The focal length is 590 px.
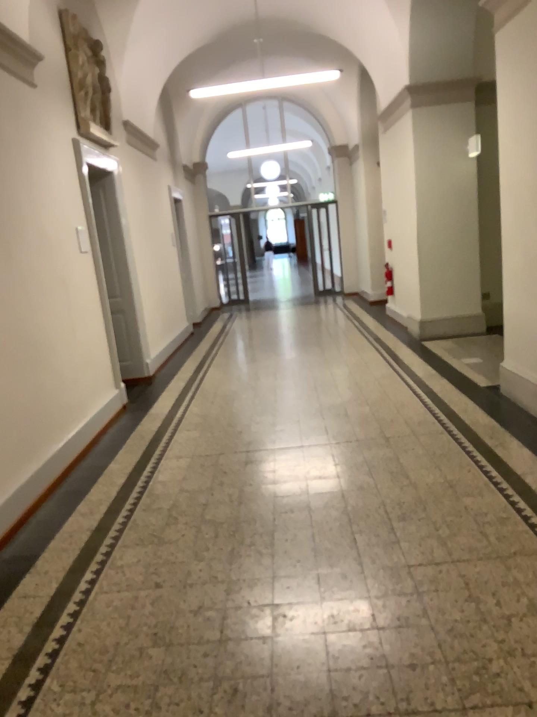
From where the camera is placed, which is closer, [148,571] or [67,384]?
[148,571]

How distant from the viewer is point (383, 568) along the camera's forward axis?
2.60 m

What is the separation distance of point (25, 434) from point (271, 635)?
2201 mm

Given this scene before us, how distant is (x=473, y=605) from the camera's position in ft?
7.54

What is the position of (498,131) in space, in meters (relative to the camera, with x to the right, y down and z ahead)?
(1.72, -1.69, 4.43)

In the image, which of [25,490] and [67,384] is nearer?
[25,490]

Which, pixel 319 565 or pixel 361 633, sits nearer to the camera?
pixel 361 633

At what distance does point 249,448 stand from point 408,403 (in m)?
1.47

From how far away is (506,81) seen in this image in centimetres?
415

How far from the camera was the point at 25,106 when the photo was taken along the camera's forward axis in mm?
4094

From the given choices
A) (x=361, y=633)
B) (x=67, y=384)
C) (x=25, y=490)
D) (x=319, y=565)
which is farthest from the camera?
(x=67, y=384)

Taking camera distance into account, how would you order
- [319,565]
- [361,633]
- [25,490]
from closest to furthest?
[361,633] < [319,565] < [25,490]

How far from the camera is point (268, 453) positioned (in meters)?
4.10

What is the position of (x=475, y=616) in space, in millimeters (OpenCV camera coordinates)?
(783, 987, 2234)

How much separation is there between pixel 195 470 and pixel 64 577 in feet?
4.19

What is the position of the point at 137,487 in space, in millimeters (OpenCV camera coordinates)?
(-847, 836, 3754)

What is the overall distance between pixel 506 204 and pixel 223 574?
11.0ft

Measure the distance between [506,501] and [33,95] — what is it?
4122 millimetres

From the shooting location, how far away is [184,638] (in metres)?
2.27

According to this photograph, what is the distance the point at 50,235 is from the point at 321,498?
9.26 feet

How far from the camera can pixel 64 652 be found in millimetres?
2260

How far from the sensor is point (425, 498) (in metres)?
3.20

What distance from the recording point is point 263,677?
2.03 metres
